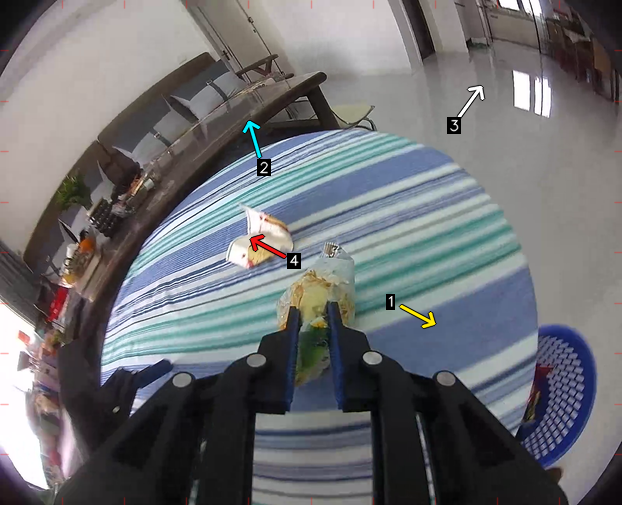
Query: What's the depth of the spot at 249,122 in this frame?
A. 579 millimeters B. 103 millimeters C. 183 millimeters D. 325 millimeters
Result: A
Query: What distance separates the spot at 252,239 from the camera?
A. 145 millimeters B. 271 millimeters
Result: B
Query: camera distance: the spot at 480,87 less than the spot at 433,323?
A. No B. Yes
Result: A
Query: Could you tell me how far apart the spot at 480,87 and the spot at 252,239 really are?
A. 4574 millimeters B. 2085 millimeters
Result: B
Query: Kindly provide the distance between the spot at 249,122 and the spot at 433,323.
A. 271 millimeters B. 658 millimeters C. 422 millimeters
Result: B
